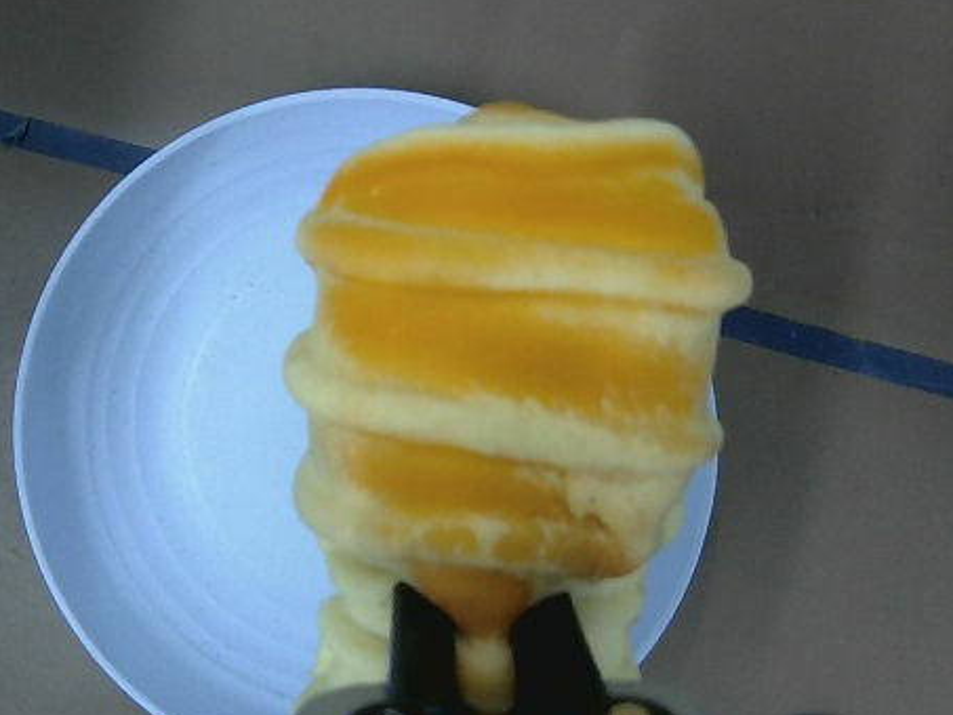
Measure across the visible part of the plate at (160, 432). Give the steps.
True size ≈ 17.5 cm
Edges: (118, 683), (282, 98)
Size in pixels = √((282 - 118)² + (683 - 98)²) = 608 px
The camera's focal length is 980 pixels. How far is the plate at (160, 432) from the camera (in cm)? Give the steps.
Depth = focal length · true size / size in pixels = 980 · 17.5 / 608 = 28.2 cm
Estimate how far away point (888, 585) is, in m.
0.291
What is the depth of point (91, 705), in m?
0.313
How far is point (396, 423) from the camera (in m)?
0.158
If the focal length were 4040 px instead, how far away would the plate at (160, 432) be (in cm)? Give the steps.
Depth = focal length · true size / size in pixels = 4040 · 17.5 / 608 = 116.3 cm
